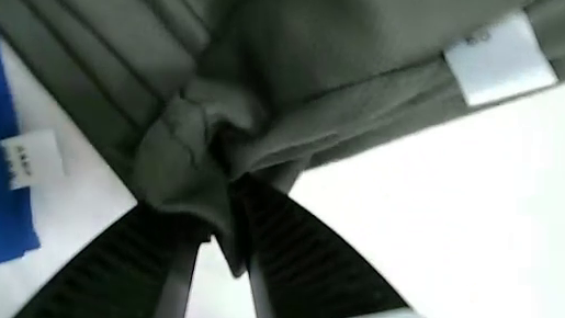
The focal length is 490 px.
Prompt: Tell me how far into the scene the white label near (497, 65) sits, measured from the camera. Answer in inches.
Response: Its depth is about 5 in.

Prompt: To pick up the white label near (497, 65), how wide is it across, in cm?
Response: It measures about 2 cm.

